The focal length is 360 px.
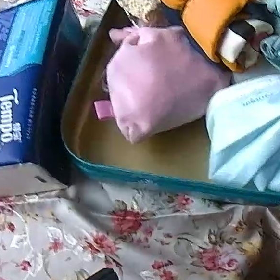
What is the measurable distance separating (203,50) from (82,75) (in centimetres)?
9.4

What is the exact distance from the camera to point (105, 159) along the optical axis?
0.856 feet

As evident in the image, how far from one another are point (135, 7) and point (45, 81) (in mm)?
91

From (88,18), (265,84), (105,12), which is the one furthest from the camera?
(88,18)

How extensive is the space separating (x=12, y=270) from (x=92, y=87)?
0.505 feet

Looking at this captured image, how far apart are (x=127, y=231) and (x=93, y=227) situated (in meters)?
0.03

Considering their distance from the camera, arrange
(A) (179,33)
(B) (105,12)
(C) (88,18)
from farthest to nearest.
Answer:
(C) (88,18), (B) (105,12), (A) (179,33)

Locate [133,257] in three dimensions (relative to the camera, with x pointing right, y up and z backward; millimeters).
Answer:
(-6, -73, -218)

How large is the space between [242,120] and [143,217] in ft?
0.30

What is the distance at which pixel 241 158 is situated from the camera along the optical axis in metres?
0.21

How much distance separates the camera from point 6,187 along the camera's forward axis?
0.26m

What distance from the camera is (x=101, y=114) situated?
0.25m

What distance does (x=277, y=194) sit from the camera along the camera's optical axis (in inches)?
7.84

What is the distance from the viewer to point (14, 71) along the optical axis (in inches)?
10.19

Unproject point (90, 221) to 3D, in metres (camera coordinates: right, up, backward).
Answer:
(-0.035, -0.053, -0.235)

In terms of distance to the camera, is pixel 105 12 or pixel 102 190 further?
pixel 105 12

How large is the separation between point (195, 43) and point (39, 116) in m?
0.12

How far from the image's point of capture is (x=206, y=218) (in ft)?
0.78

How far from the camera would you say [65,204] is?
0.25 metres

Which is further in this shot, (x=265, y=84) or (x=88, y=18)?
(x=88, y=18)

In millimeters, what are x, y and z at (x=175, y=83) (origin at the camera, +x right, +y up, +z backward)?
(22, 38, -239)

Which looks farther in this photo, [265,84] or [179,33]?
[179,33]

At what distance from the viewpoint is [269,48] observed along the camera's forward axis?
8.58 inches
